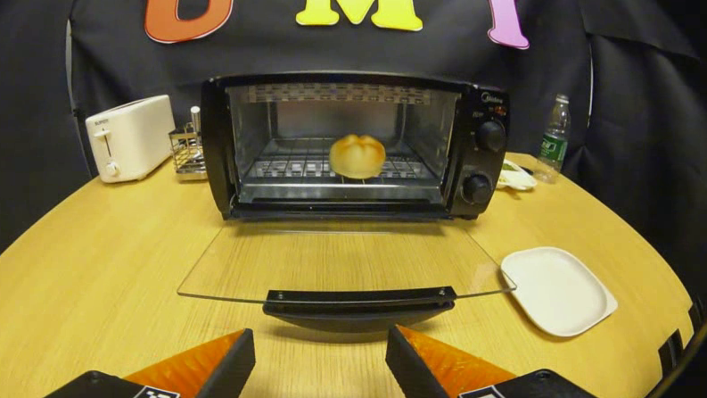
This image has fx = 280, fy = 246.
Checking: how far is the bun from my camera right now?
32.0 centimeters
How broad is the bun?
6.6 centimeters
